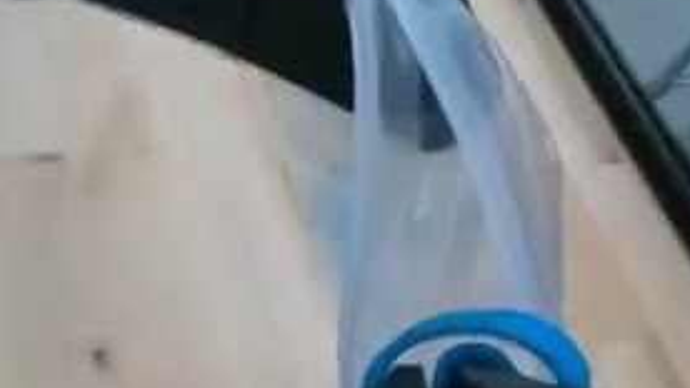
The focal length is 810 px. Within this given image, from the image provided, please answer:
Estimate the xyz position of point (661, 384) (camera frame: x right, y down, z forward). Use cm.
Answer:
(15.4, 9.3, 38.5)

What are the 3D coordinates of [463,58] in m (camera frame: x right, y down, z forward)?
(0.017, -0.019, 0.115)

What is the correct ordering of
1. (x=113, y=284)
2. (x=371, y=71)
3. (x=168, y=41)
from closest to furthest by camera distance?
(x=371, y=71) → (x=113, y=284) → (x=168, y=41)

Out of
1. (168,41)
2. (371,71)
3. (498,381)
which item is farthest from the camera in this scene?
(168,41)

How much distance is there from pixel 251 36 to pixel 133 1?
0.023m

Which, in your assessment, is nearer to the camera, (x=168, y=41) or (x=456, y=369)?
(x=456, y=369)

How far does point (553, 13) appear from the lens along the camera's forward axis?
53.4 centimetres

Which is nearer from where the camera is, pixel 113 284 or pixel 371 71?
pixel 371 71

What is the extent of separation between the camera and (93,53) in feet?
1.280

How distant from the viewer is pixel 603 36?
518 millimetres

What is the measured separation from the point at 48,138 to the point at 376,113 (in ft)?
0.893

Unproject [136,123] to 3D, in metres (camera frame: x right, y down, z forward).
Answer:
(-0.095, -0.031, 0.374)

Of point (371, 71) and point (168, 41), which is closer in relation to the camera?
point (371, 71)

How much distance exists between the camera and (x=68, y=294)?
315 millimetres

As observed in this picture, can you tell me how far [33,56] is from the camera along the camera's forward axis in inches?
14.85

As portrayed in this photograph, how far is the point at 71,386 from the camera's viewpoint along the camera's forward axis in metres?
0.294

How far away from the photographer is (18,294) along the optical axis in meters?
0.308

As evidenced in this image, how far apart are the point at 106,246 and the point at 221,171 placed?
67mm

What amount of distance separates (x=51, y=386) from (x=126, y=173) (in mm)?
102

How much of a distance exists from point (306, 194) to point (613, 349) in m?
0.168

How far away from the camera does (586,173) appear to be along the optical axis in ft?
1.502

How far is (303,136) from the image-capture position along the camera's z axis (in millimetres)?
403

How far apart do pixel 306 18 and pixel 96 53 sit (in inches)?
11.69
